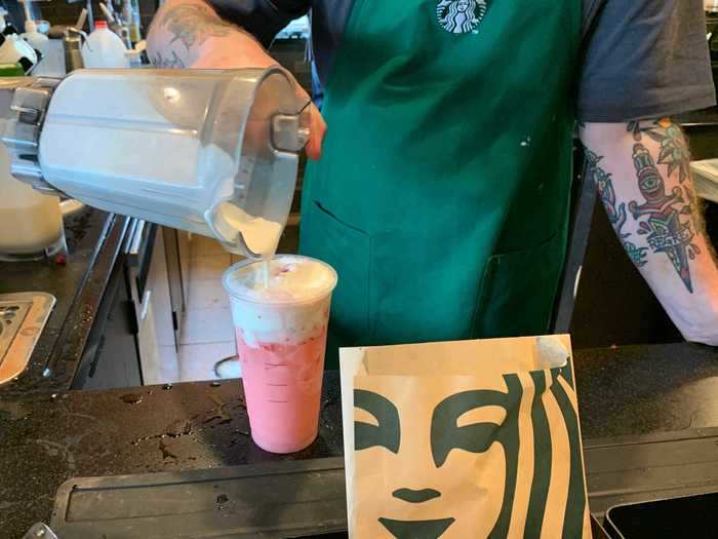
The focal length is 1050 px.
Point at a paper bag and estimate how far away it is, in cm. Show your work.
Pixel: (464, 440)
Endpoints: (345, 430), (581, 451)
Apparent span = √((581 - 345)² + (451 - 430)²) = 237 px
True span ≈ 18.0 cm
Depth = focal length · true span / apparent span = 1050 · 18.0 / 237 = 79.7 cm
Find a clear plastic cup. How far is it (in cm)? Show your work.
Pixel: (282, 350)
Endpoints: (278, 256), (284, 451)
Apparent span = √((284 - 278)² + (451 - 256)²) = 195 px
True span ≈ 16.5 cm
Depth = focal length · true span / apparent span = 1050 · 16.5 / 195 = 88.8 cm
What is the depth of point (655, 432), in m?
0.965
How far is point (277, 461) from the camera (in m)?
0.923
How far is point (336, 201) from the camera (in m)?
1.184
